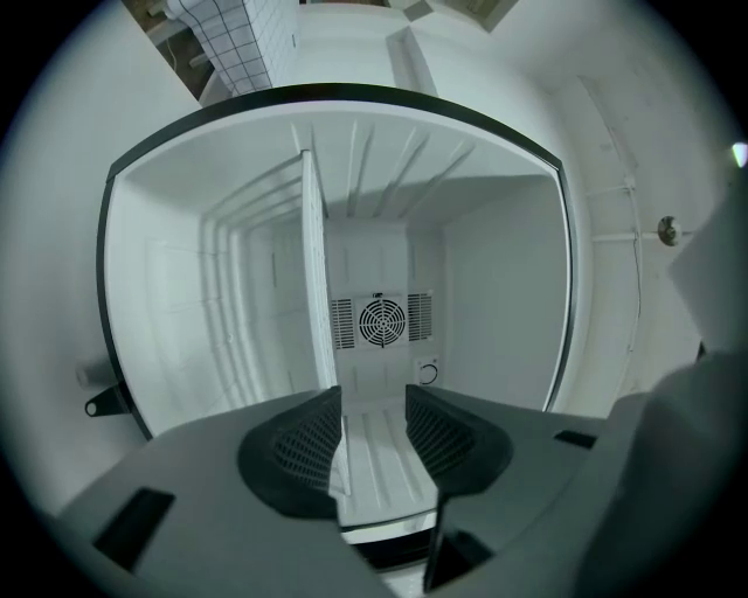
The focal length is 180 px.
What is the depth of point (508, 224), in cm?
18.0
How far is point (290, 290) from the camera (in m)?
0.28
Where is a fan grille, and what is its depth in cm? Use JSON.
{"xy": [382, 318], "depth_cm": 30.9}
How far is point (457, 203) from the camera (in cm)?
21.0
